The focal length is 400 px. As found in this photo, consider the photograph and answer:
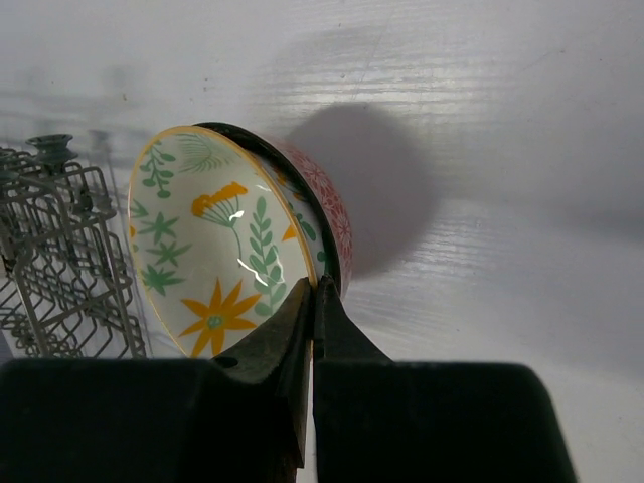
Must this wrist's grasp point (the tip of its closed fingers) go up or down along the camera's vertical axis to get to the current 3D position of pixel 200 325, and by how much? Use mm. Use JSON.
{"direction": "down", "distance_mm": 26}

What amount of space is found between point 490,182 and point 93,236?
34.2 cm

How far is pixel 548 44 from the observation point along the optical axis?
140 millimetres

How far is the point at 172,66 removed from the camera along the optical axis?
9.39 inches

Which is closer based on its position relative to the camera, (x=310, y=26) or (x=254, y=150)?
(x=254, y=150)

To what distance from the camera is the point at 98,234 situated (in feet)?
1.149

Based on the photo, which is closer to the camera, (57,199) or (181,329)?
(181,329)

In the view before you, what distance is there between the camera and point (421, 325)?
0.687 feet

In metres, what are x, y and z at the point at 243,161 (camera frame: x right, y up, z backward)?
(-0.041, 0.037, -0.188)

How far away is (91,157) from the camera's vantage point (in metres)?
0.320

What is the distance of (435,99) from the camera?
0.166 m

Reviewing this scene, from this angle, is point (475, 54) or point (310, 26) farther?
point (310, 26)

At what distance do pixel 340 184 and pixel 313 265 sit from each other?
75 mm

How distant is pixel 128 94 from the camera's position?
0.269m

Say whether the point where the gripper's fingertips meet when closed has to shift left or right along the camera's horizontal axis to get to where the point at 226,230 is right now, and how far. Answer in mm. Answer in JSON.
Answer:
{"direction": "left", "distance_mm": 50}

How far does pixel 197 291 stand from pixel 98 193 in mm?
183

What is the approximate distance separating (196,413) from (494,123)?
15.9 cm

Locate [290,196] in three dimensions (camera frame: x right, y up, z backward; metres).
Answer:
(-0.014, 0.015, -0.144)

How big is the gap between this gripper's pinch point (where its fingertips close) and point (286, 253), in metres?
0.056

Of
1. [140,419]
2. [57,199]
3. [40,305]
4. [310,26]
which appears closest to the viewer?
[140,419]

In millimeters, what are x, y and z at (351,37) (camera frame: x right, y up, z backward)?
(10, 90, -176)

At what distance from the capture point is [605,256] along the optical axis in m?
0.153

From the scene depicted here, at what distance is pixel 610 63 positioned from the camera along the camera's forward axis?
13.3cm

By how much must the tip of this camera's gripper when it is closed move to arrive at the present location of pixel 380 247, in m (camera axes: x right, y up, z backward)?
(0.032, 0.014, -0.056)

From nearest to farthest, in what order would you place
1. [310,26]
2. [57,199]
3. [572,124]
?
[572,124] → [310,26] → [57,199]

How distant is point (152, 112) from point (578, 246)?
25.7 cm

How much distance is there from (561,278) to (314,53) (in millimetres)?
150
